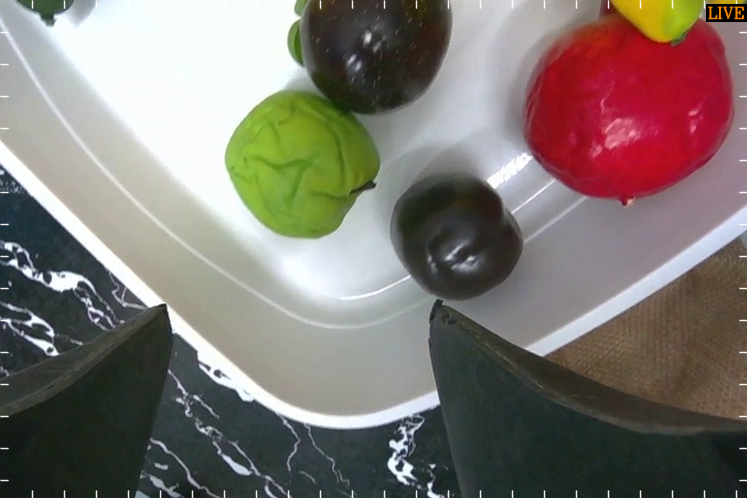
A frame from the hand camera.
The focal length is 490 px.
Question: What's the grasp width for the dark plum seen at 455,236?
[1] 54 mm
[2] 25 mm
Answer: [1]

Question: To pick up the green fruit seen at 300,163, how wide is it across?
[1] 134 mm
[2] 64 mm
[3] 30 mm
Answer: [2]

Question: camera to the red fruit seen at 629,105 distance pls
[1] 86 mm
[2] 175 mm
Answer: [2]

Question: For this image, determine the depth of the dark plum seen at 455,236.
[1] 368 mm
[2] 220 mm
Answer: [2]

